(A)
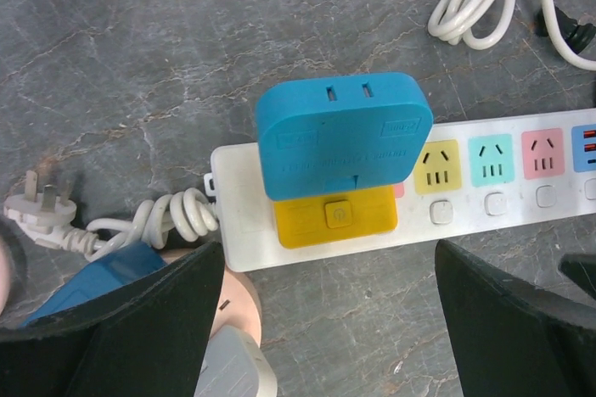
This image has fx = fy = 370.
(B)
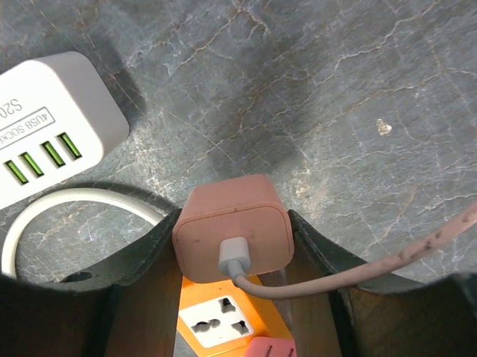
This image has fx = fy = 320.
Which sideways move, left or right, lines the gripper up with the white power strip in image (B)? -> left
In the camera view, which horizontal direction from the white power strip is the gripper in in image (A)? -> left
